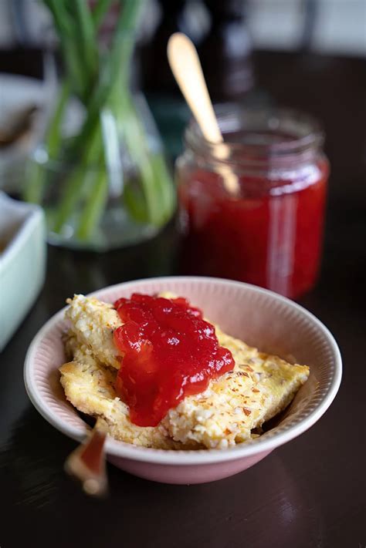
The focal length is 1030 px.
Query: Calculate the distance from the bowl rim near [188, 454] to the wooden spoon near [199, 99]. Give it in cm.
Result: about 25.7 centimeters
Query: What depth does the camera see the glass jar at (cm)?
Result: about 59.7 centimeters
Query: How far is the bowl rim near [188, 454] from me, looking through this camera (cm)?
Result: about 43.6 centimeters
Query: hey which is further back, the glass jar rim near [259, 137] or the spot at [245, 48]
Result: the spot at [245, 48]
Query: Which one is closer up, the wooden spoon near [199, 99] or the spot at [262, 312]?
Result: the spot at [262, 312]
Query: Which of these is closer to the viewer: the spot at [89, 340] or the spot at [340, 158]?
Result: the spot at [89, 340]
